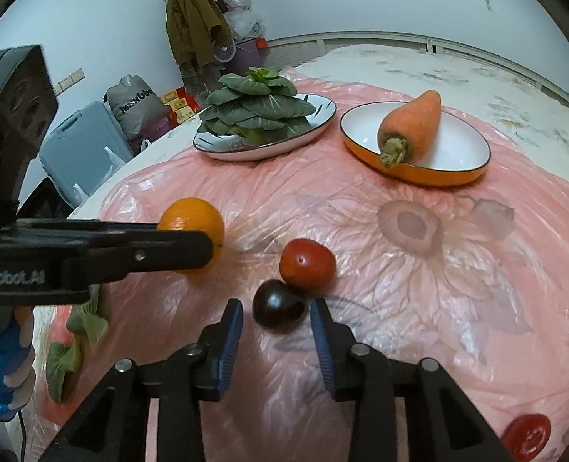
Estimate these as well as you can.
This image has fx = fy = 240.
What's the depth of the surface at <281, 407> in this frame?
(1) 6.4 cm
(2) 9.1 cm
2
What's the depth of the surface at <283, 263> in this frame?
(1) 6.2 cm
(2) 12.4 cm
2
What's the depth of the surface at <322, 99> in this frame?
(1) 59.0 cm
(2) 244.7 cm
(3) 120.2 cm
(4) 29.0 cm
4
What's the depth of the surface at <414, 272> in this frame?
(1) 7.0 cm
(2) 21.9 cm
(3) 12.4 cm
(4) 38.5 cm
3
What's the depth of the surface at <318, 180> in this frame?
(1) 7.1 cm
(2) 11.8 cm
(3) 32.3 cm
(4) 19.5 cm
4
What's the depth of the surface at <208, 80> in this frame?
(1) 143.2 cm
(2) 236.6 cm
1
